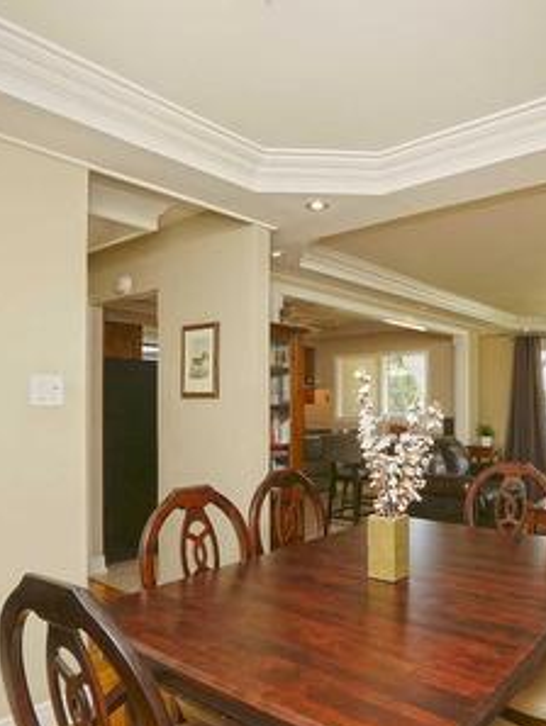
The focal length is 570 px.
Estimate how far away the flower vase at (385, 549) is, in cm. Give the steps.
Edge pixels: (387, 516), (387, 582)
Physical size ≈ 20.1 cm
Size in the image = 582 - 516 = 66 px
Depth = focal length * physical size / size in the image = 570 * 20.1 / 66 = 173.6 cm
